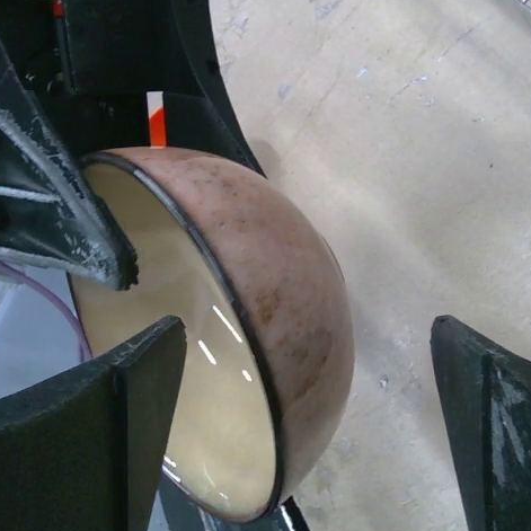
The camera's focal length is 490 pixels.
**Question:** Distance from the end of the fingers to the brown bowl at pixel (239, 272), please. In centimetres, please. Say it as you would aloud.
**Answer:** four centimetres

